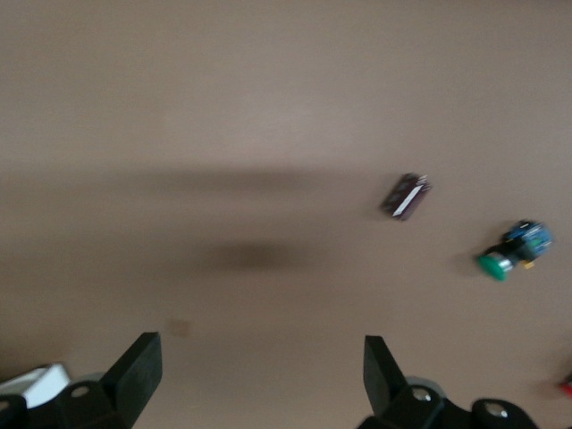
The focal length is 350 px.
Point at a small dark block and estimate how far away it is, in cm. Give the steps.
Pixel: (404, 195)
Endpoints: (390, 216), (421, 175)
Size in pixels = sqrt((421 - 390)^2 + (216 - 175)^2) = 51 px
Physical size ≈ 5.8 cm
Distance = focal length * physical size / size in pixels = 350 * 5.8 / 51 = 39.8 cm
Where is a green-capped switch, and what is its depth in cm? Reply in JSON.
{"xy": [510, 252], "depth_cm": 41.2}
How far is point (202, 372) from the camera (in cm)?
44.4
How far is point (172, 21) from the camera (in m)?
0.367
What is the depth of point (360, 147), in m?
0.402
